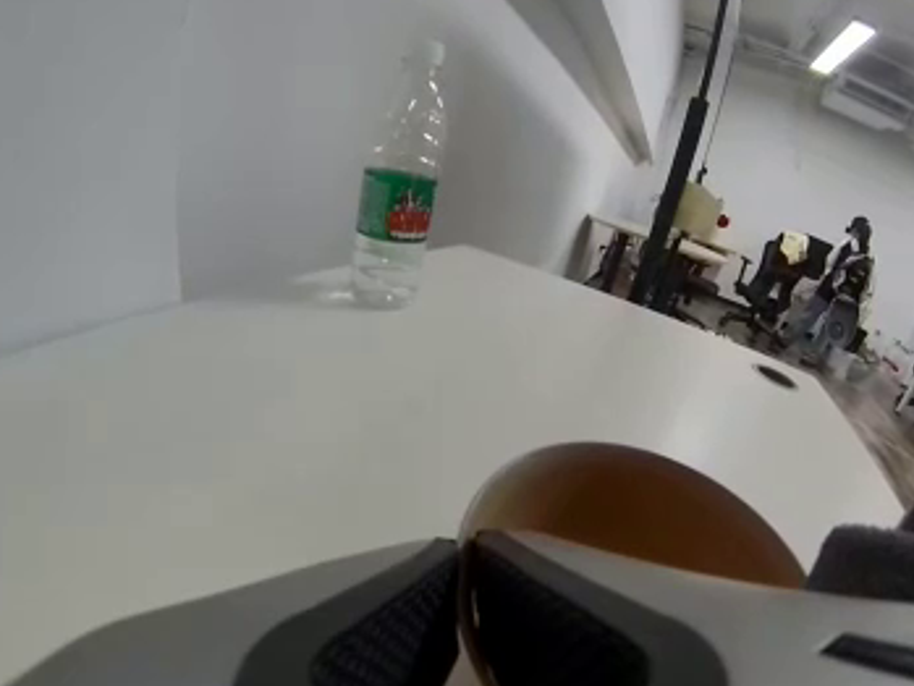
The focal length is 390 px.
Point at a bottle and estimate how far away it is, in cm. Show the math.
Location: (402, 174)
Opposite edges: (367, 167), (437, 180)
Size in pixels = sqrt((437 - 367)^2 + (180 - 167)^2) = 71 px
Actual size: about 5.8 cm
Distance from the camera = focal length * actual size / size in pixels = 390 * 5.8 / 71 = 31.9 cm
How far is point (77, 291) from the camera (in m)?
0.212
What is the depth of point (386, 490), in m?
0.177
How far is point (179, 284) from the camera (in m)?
0.283
